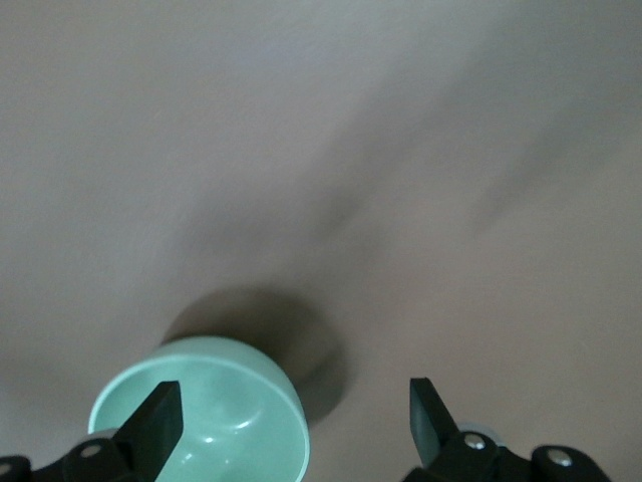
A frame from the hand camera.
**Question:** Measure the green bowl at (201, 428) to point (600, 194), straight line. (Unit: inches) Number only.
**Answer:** 12.1

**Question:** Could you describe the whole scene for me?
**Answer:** A pale mint-green, round container with a glossy interior sits on a plain, light greyish surface, partly cut off by the bottom of the picture. Two black gripper fingers with metal screws reach in from the lower edge, one of them overlapping the container. Soft shadows stretch across the otherwise bare surface.

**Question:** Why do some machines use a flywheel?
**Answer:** A flywheel stores rotational energy and helps keep a machine's speed steady.

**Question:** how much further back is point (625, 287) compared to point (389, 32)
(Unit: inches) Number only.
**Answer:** 2.1

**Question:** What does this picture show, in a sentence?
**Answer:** It shows a robot gripper's two black fingers near a pale green bowl on a plain, light surface.

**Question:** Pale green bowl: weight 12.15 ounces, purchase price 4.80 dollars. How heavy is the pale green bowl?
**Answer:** 12.15 ounces

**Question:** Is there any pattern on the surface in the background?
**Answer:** No, it's plain, with soft shadows

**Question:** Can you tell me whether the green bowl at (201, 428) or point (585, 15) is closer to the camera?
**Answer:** point (585, 15)

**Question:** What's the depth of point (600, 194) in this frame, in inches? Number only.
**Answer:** 9.5

